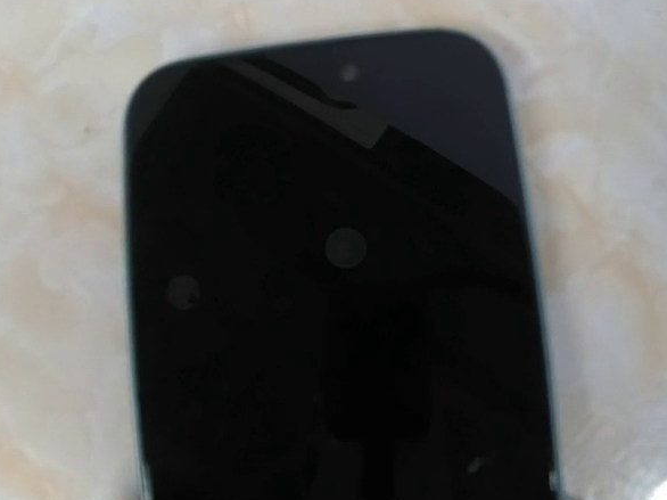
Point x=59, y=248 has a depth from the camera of 106 millimeters.
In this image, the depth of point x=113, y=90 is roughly 112 millimeters.
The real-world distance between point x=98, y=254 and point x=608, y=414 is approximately 98 millimeters.
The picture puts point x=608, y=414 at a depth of 95 millimeters.
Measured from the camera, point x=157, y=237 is 101 millimeters away.
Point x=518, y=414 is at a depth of 91 millimeters.
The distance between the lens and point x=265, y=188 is 101 millimeters.
